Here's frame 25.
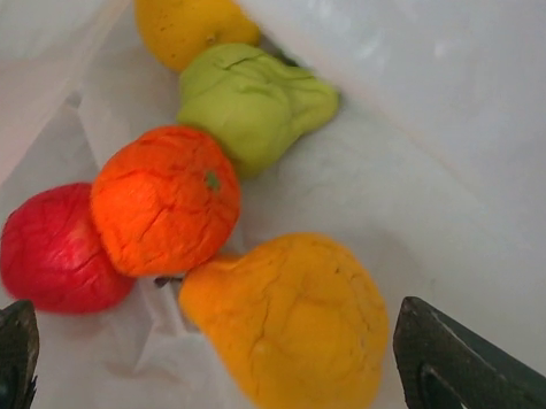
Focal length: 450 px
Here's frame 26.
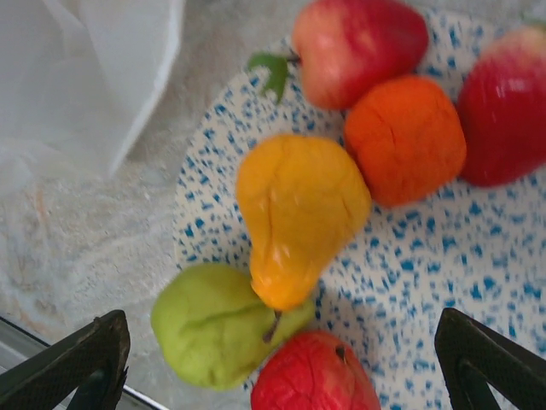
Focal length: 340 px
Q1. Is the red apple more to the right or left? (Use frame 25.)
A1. Left

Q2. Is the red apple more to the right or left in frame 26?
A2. Right

